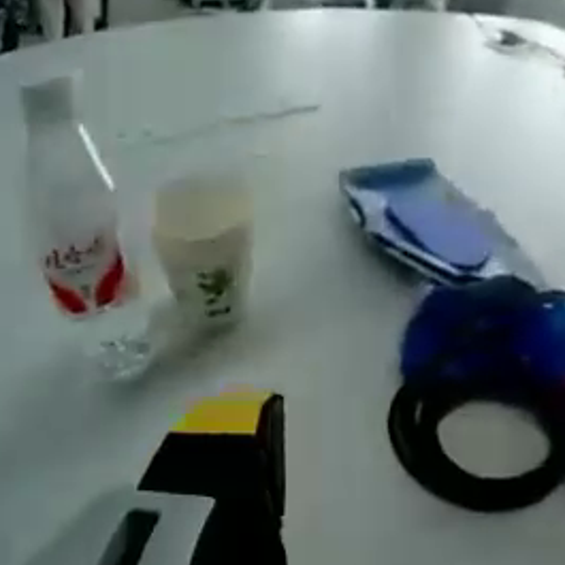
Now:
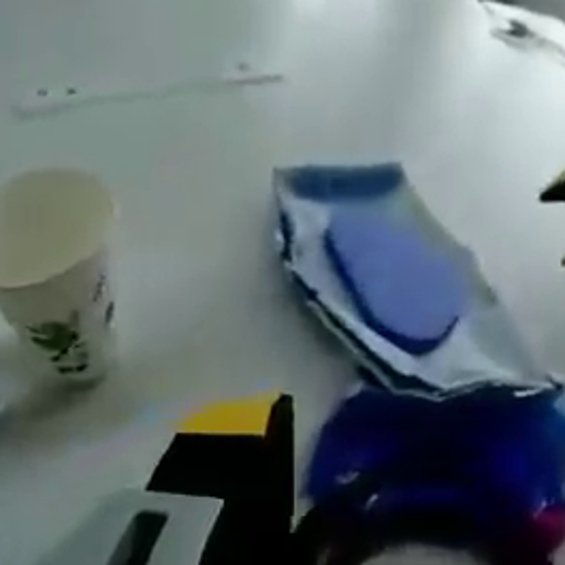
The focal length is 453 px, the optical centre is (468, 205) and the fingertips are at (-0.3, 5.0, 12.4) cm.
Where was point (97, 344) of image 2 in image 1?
[240, 290]
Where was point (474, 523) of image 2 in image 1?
[519, 387]
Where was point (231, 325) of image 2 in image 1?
[325, 280]
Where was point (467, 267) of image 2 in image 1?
[491, 223]
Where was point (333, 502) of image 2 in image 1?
[421, 373]
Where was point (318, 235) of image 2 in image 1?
[381, 211]
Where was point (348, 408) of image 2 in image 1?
[425, 307]
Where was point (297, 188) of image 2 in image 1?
[357, 183]
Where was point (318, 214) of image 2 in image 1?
[377, 198]
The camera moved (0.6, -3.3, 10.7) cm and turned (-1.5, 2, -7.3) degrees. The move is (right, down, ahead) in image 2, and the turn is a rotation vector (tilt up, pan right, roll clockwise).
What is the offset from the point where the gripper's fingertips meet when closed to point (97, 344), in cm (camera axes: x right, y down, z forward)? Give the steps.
Match in image 1: (240, 290)
Lens distortion: too large to triangulate
Depth by eye ≈ 14.1 cm
Right of the camera ≈ -16.2 cm
Down from the camera ≈ 6.1 cm
Offset = (right, down, depth) − fingertips = (-16.2, 6.1, 14.1) − (-0.3, 5.0, 12.4) = (-15.9, 1.1, 1.7) cm
Would the fingertips close on that exact spot? no
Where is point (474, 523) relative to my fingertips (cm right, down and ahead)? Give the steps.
Match in image 1: (519, 387)
Lens distortion: too large to triangulate
Depth by eye ≈ 16.6 cm
Right of the camera ≈ 0.3 cm
Down from the camera ≈ 14.2 cm
Offset = (right, down, depth) − fingertips = (0.3, 14.2, 16.6) − (-0.3, 5.0, 12.4) = (0.6, 9.2, 4.2) cm
Would the fingertips close on that exact spot? no
